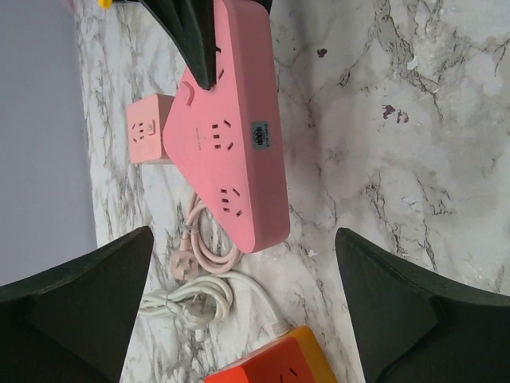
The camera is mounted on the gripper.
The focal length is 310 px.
In the gripper's forward direction, the gap from the tips to the plug seen at <183, 261> measures 100 mm.
